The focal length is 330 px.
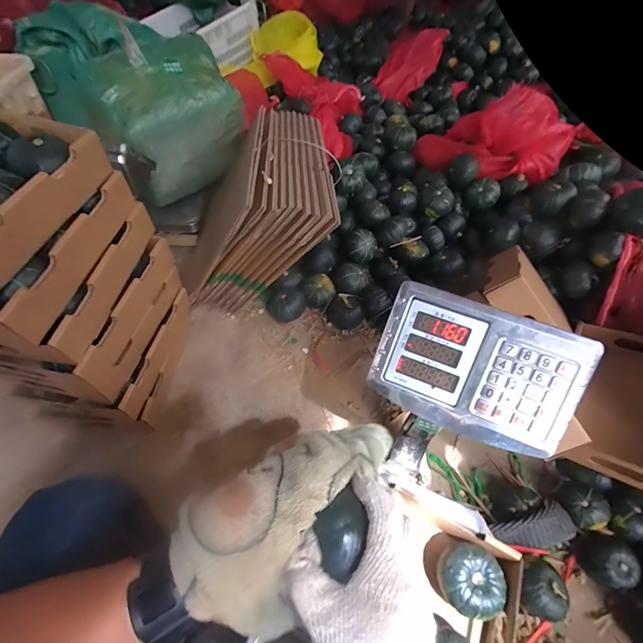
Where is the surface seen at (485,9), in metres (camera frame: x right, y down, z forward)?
(0.715, -1.360, 1.417)

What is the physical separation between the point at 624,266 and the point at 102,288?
1.02m

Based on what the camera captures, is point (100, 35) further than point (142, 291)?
Yes

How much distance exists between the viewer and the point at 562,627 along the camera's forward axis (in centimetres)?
52.6

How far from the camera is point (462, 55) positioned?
1397 mm

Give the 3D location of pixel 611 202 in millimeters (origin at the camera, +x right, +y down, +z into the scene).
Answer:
(671, -276, 753)

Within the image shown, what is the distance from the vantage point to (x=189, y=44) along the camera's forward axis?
0.88 metres

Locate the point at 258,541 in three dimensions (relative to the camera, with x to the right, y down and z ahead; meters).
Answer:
(-0.047, 0.164, 0.242)

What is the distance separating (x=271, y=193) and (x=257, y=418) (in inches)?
19.73

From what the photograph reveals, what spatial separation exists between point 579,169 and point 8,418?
4.927ft

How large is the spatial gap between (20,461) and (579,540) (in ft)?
3.51

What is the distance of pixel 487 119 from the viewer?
3.096 ft

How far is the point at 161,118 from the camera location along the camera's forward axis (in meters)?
0.79

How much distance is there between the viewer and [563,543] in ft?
1.93

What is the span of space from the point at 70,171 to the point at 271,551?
1.763 ft

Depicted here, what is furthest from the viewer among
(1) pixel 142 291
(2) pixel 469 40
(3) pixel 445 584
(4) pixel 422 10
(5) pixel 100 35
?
(4) pixel 422 10

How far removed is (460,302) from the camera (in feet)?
1.36

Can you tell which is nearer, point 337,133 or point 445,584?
point 445,584

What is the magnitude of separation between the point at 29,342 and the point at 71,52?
1380mm

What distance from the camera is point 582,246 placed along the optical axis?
0.79m

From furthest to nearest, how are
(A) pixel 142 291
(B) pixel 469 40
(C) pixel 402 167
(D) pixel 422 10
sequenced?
(D) pixel 422 10, (B) pixel 469 40, (C) pixel 402 167, (A) pixel 142 291

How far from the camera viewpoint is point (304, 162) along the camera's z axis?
814 mm

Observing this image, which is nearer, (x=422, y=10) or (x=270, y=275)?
(x=270, y=275)
